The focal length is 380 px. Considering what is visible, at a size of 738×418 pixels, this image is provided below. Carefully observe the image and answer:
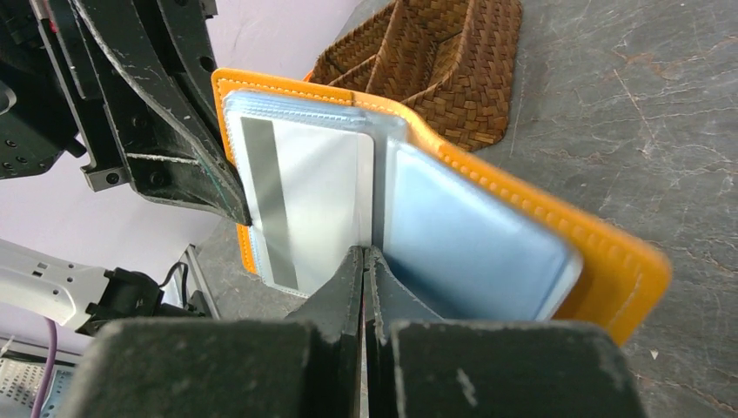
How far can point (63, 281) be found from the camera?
42.4cm

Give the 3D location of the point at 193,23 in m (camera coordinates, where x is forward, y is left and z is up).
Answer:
(0.180, 0.084, 0.090)

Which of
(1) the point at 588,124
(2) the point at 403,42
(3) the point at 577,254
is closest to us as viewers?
(3) the point at 577,254

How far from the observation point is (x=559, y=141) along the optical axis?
0.278 metres

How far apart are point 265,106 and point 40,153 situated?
0.223 m

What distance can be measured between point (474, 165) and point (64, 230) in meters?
0.829

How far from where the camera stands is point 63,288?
421mm

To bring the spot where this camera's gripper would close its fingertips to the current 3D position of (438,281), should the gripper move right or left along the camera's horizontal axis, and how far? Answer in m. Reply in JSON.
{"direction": "right", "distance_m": 0.024}

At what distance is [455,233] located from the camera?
0.107 meters

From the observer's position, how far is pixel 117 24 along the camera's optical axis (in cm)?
16.1

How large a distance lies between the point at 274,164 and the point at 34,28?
0.180m

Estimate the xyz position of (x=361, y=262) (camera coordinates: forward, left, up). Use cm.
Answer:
(12.2, 0.2, -1.7)

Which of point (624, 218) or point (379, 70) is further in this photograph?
point (379, 70)

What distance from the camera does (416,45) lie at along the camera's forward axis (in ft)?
1.414

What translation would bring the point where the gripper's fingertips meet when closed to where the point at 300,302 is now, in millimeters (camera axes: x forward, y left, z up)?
(266, 72, -85)

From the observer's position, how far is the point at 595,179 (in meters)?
0.244

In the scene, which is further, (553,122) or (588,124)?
(553,122)

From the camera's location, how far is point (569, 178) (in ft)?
0.844

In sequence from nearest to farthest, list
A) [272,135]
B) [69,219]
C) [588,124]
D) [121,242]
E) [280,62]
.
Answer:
1. [272,135]
2. [588,124]
3. [69,219]
4. [121,242]
5. [280,62]

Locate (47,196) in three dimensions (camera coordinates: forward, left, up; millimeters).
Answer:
(662, 568, 25)

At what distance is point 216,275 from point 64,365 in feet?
1.282

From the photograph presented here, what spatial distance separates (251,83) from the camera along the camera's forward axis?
0.132 meters

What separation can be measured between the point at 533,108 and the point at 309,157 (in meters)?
0.247

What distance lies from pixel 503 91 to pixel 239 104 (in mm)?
256

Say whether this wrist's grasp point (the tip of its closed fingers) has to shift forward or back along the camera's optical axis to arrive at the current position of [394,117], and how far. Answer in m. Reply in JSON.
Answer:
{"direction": "back", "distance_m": 0.036}

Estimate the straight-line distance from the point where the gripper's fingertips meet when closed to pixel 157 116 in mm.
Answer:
124
